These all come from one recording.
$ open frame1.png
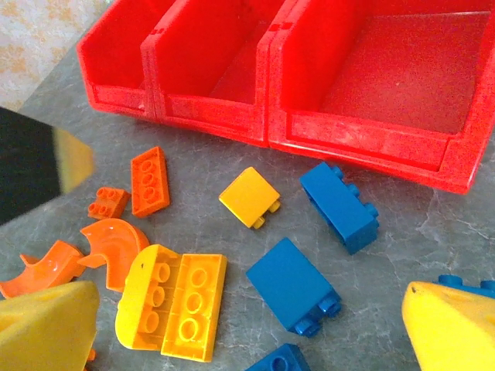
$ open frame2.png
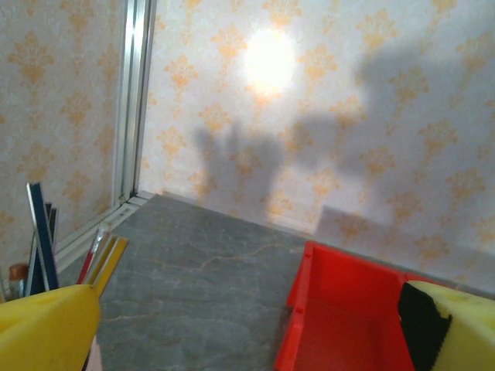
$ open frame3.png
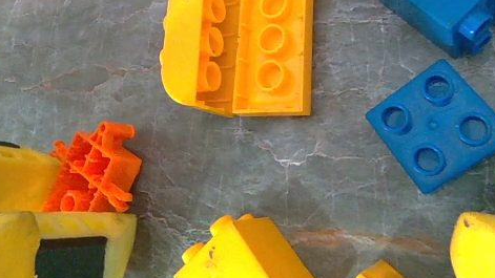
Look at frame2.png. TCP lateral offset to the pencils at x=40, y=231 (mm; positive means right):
-115
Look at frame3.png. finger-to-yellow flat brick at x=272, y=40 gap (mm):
99
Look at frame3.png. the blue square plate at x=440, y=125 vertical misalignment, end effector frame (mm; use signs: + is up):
4
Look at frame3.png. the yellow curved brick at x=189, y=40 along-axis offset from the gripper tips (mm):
93
